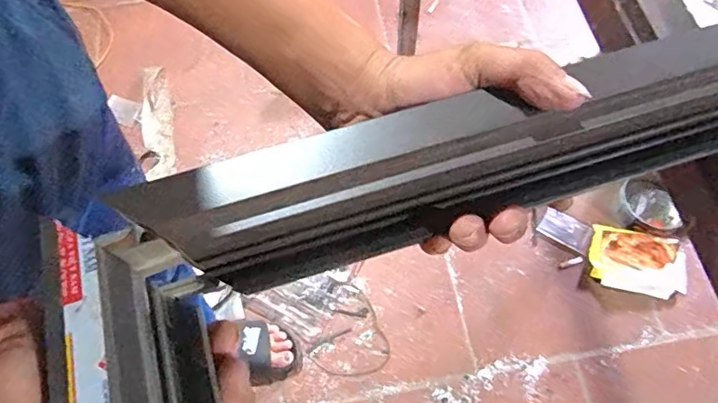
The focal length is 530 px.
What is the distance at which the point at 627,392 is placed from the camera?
1.053 m

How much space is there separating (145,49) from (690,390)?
1497 mm

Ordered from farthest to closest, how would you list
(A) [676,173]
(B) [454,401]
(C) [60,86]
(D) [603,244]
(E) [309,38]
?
(D) [603,244] > (B) [454,401] > (C) [60,86] > (A) [676,173] > (E) [309,38]

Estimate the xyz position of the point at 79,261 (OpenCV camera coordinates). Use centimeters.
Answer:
(-13.0, 2.8, 24.5)

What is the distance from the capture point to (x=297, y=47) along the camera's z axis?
295 millimetres

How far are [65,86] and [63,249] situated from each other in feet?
0.787

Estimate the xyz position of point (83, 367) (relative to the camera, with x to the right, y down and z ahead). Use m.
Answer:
(-0.116, 0.070, 0.223)

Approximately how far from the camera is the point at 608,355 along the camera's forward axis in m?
1.079

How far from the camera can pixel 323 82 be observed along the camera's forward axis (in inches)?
11.75

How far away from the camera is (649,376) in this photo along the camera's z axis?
3.496 feet

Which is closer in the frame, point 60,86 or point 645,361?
point 60,86

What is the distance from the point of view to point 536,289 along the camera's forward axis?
113.9 cm

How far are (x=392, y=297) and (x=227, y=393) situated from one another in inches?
35.34

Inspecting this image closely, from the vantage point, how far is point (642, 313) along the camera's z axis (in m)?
1.110

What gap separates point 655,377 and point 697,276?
236mm

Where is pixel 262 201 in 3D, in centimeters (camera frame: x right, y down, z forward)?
(-4.8, 0.0, 26.3)

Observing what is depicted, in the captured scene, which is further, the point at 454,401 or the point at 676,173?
the point at 454,401

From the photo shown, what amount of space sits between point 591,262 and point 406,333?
0.437m

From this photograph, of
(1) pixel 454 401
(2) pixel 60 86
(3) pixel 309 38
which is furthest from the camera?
(1) pixel 454 401

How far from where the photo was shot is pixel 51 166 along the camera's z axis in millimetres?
412

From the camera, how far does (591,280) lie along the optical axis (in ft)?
3.735

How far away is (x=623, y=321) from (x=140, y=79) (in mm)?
1296
